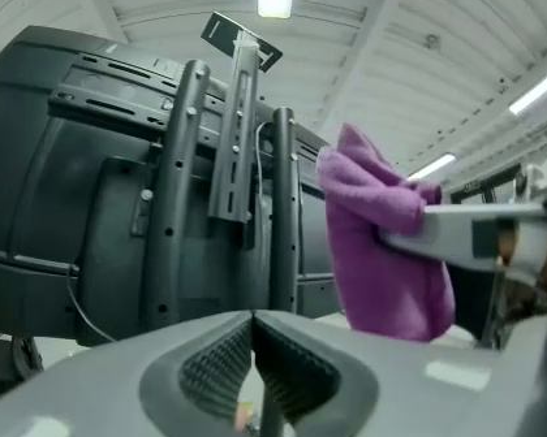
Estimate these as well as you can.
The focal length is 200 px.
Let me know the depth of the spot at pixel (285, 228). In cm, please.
Roughly 34cm.
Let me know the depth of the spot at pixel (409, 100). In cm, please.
Roughly 183cm.
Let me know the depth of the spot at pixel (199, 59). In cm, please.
Roughly 140cm.
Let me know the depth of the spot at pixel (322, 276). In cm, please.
Roughly 57cm.
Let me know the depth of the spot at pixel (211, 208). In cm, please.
Roughly 31cm.
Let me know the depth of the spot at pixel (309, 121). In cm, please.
Roughly 235cm.
